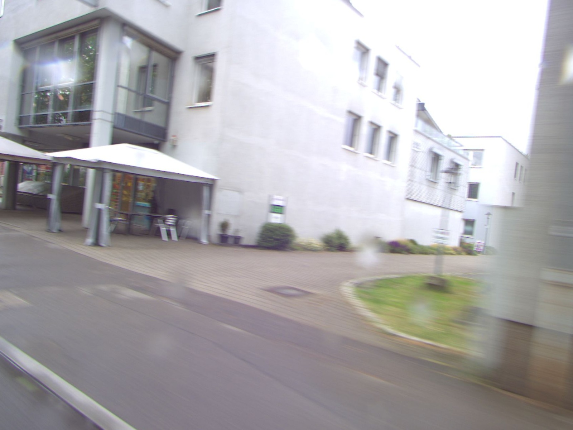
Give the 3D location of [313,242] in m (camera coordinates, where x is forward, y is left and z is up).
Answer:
(14.38, -1.14, -1.10)

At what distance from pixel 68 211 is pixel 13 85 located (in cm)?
525

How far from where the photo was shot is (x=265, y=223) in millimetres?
13742

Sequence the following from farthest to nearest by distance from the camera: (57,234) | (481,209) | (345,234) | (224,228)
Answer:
1. (481,209)
2. (345,234)
3. (224,228)
4. (57,234)

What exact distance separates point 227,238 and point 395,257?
8.96 meters

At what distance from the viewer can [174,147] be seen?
534 inches

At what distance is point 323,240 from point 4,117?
543 inches

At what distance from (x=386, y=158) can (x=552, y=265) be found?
1952 cm

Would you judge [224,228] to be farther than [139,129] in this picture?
No

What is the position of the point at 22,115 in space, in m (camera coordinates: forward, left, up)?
(14.79, 10.50, 3.79)

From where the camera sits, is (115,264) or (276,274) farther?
(276,274)

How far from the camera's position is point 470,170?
34634 millimetres

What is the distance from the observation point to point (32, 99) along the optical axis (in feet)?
49.3

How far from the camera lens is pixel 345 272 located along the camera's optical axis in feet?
32.6

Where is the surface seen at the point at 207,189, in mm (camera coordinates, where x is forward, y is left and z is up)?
(11992, 2605, 801)

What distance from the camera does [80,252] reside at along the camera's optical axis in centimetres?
823

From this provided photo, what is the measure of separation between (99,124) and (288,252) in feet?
24.2

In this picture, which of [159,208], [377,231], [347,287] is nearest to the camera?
[347,287]

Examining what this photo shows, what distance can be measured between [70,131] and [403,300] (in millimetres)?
13752

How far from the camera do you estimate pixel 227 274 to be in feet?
25.1

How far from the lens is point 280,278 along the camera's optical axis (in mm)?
7715

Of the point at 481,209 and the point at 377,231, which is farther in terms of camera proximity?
the point at 481,209

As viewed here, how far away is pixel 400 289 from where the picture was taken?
824 cm
